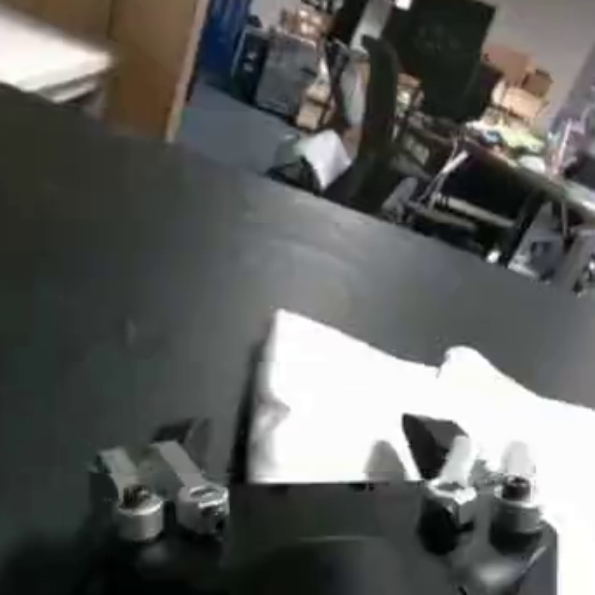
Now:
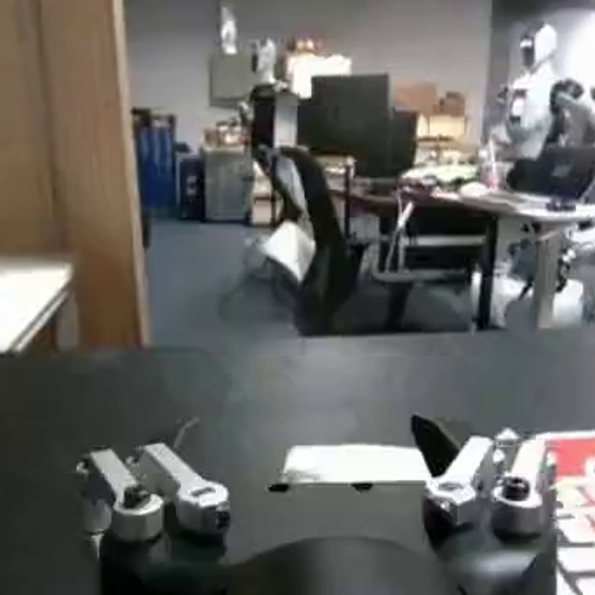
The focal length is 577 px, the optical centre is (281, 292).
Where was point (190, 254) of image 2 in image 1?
[224, 128]
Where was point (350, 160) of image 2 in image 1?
[419, 89]
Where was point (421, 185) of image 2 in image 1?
[483, 139]
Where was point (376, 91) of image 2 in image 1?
[476, 24]
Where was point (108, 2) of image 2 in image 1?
out of view
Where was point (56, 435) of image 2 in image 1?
[50, 171]
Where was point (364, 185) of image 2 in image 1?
[423, 120]
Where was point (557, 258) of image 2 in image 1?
[586, 261]
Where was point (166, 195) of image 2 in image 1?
[221, 62]
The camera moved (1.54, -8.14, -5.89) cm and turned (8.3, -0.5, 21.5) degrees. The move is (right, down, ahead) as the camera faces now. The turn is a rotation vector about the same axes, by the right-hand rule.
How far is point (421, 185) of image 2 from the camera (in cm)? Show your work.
Same point in image 1: (483, 139)
Lens distortion: small
With the camera's turn undone = (483, 139) rotated by (-8.3, 0.5, -21.5) degrees = (429, 162)
Disparity in y = 162 - 185 = -23 px
Pixels from centre = 162 - 292 = -130 px
Depth = (focal length × move down - pixels from centre × move ahead) / disparity = (577 × (-8.14) - (-130) × (-5.89)) / (-23) = (-4696.78 - 765.7) / (-23) = -5462.48 / (-23) = 237.5 cm
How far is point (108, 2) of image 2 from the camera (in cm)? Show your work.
Same point in image 1: out of view, so can't triangulate
Depth ≈ 94.1 cm
